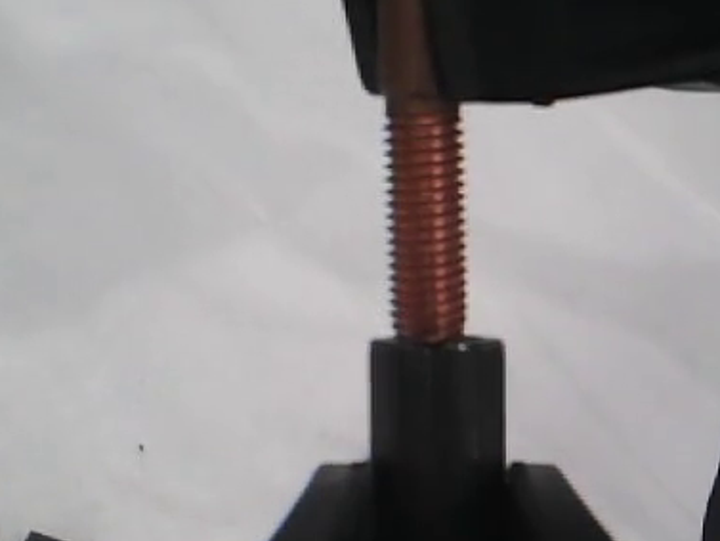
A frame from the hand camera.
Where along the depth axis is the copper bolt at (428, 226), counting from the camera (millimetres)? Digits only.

114

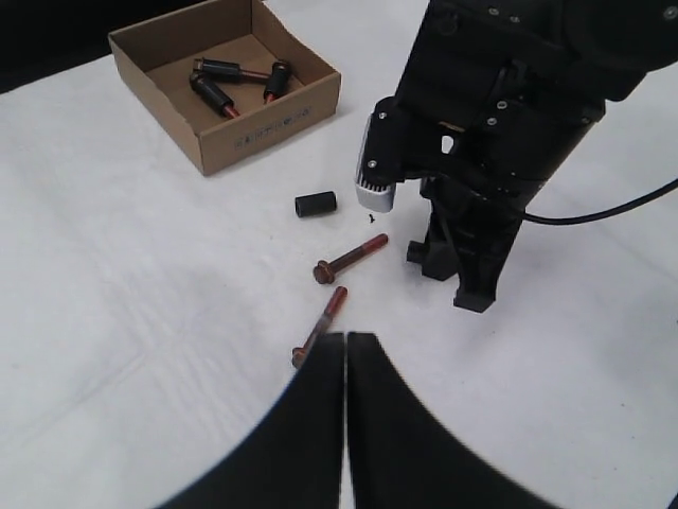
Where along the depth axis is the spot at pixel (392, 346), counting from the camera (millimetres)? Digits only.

393

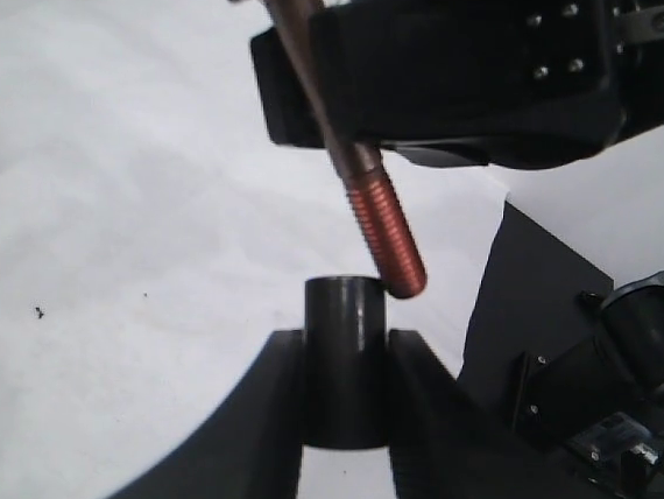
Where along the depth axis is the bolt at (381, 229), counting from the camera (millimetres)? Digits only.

115

